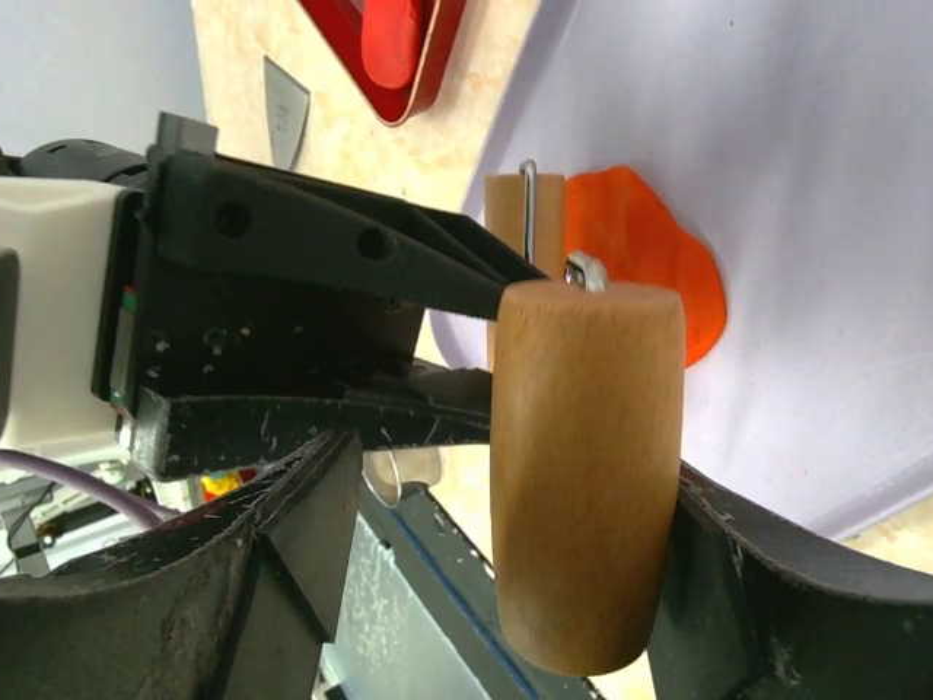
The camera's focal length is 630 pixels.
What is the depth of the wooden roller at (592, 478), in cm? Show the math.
True size ≈ 3.0 cm
Endpoints: (491, 473), (677, 483)
Size in the image = √((677 - 491)² + (483 - 473)²) = 186 px
Depth = focal length · true size / size in the image = 630 · 3.0 / 186 = 10.2 cm
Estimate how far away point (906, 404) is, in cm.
18.9
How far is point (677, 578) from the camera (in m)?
0.100
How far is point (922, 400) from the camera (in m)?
0.185
